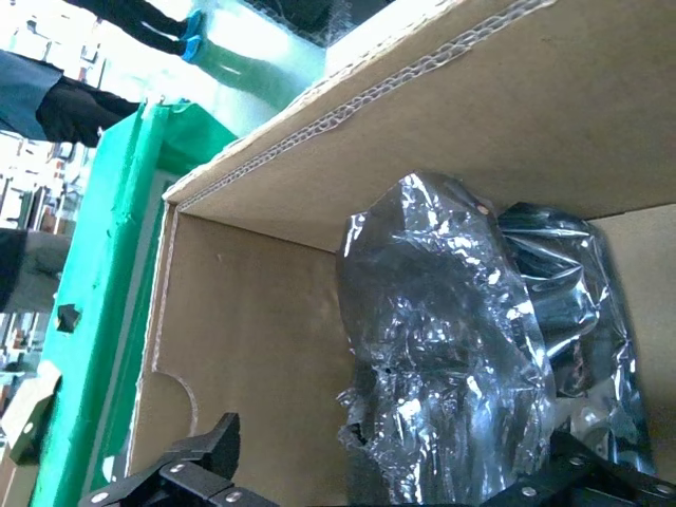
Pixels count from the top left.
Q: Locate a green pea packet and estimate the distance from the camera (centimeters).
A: I can't see the green pea packet here.
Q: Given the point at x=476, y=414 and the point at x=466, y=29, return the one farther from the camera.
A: The point at x=476, y=414
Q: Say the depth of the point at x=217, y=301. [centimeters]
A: 23.3 centimeters
